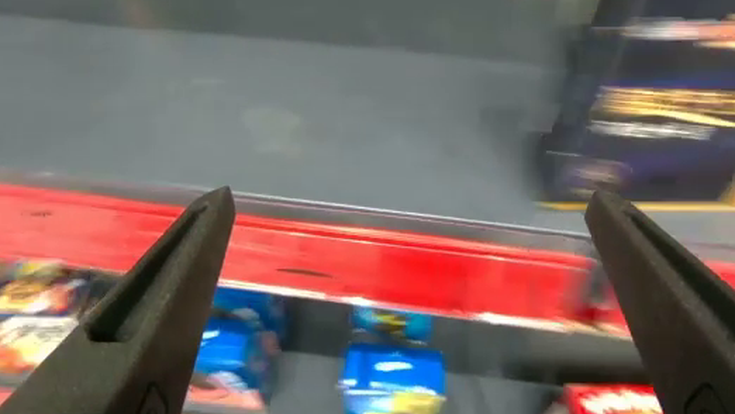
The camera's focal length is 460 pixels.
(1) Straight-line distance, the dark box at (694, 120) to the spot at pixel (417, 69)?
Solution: Roughly 156 millimeters in a straight line.
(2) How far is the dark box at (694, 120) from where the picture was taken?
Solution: Maybe 169 millimeters.
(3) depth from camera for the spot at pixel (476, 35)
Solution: About 313 millimeters.
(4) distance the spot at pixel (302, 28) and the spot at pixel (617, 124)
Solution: The distance is about 217 millimeters.
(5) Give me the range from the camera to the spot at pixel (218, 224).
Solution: The camera is 113 millimeters from the spot at pixel (218, 224).
